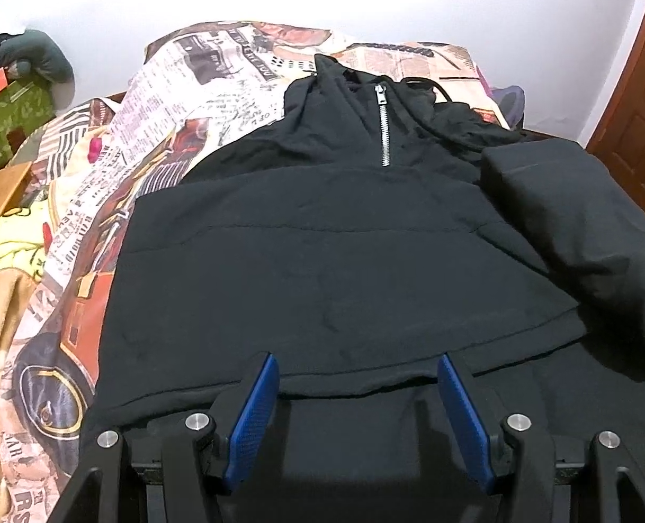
Q1. checking depth order, the newspaper-print cover seen at (188, 93) or the black hoodie seen at (337, 263) nearer the camera? Answer in a sentence.
A1. The black hoodie is closer to the camera.

Q2. Say the depth of the spot at (274, 17). Answer in a sentence.
A2. That's 103.4 centimetres.

Q3. Please determine how far apart the black hoodie seen at (337, 263) and the spot at (387, 466) are. Answer in a sentence.
A3. They're about 13.0 centimetres apart.

Q4. As seen in the photo, which lies farther from the camera: the spot at (372, 86) or the spot at (387, 466)? Answer in a sentence.
A4. The spot at (372, 86) is the farther one.

Q5. Which sits in front relative to the camera, the spot at (333, 360) or the short silver zipper seen at (385, 125)? Tell me briefly.
A5. The spot at (333, 360), by the look of it.

Q6. Depth ordering question: the spot at (337, 137) in front of the spot at (88, 373) relative to the camera?
A6. no

Q7. What depth does the camera see the spot at (302, 36) at? Tell me briefly.
A7. Looks like 57.5 centimetres.

